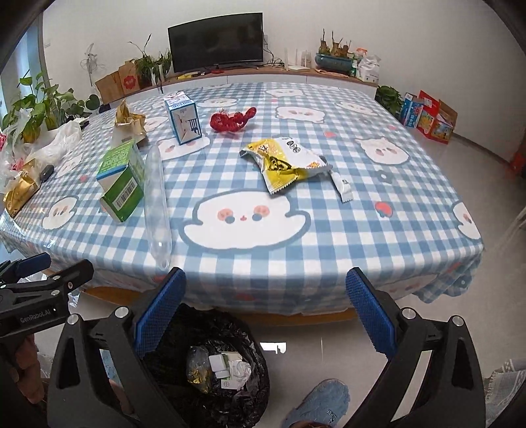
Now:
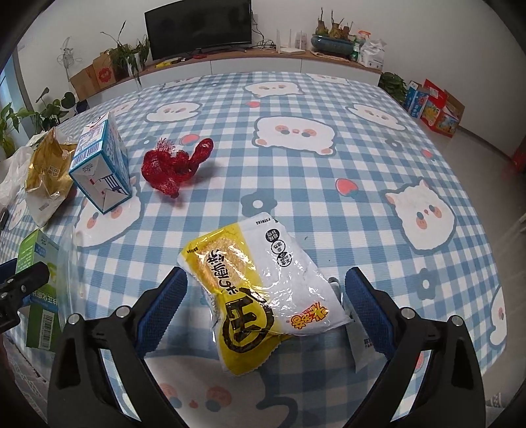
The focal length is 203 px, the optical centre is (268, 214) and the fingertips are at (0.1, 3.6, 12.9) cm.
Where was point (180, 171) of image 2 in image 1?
[236, 122]
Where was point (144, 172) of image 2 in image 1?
[212, 124]
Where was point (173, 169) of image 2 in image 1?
[232, 121]
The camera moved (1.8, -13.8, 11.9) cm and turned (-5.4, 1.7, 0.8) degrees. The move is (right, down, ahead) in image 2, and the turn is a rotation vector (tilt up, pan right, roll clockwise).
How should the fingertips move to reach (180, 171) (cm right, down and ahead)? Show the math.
Match in image 1: (236, 122)
Lens distortion: too large to triangulate
Estimated depth: about 16.7 cm
Right of the camera: about -7.8 cm
Down from the camera: about -3.9 cm
From the fingertips = (right, down, depth) - fingertips = (-7.8, -3.9, 16.7) - (0.1, 3.6, 12.9) = (-7.9, -7.5, 3.8) cm
Would closing now pinch that exact spot? no
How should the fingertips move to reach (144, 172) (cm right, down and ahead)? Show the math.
Match in image 1: (212, 124)
Lens distortion: too large to triangulate
Estimated depth: about 17.2 cm
Right of the camera: about -12.3 cm
Down from the camera: about -4.2 cm
From the fingertips = (right, down, depth) - fingertips = (-12.3, -4.2, 17.2) - (0.1, 3.6, 12.9) = (-12.4, -7.8, 4.3) cm
Would closing now pinch that exact spot? no
